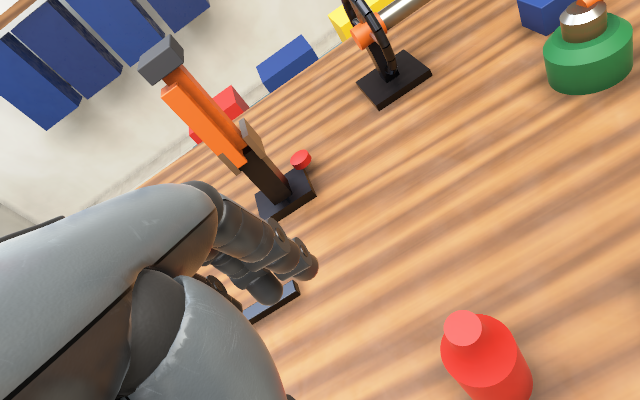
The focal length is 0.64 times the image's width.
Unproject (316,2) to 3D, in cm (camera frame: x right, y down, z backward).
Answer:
(-2.5, -141.1, -296.6)

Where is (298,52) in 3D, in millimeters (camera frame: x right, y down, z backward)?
(-65, -444, -1251)

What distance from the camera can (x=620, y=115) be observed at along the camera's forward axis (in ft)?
1.607

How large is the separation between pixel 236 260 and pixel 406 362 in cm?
31.1

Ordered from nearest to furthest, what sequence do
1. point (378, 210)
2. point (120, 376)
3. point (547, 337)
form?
point (120, 376) < point (547, 337) < point (378, 210)

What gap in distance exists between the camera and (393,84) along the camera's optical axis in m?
0.742

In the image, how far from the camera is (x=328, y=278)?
1.844ft

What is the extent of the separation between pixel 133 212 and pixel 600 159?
52.1 centimetres

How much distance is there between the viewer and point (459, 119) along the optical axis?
0.623 meters

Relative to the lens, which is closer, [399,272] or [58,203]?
[399,272]

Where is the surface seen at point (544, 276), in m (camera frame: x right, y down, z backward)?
(0.228, 0.078, -0.421)

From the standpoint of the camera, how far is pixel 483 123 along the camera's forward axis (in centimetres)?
59.3

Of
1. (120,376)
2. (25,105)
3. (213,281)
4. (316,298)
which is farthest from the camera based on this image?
(25,105)

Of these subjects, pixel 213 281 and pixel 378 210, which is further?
pixel 378 210

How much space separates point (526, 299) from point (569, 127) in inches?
9.35

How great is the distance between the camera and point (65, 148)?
3.118 m

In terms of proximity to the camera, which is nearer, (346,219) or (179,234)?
(179,234)

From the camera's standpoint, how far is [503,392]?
330 millimetres

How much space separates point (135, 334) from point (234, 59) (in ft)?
10.550

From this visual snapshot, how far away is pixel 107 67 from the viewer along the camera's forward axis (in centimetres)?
260.3

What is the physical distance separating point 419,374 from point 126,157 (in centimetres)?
333.5

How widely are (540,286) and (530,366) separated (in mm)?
81

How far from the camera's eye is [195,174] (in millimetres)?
946
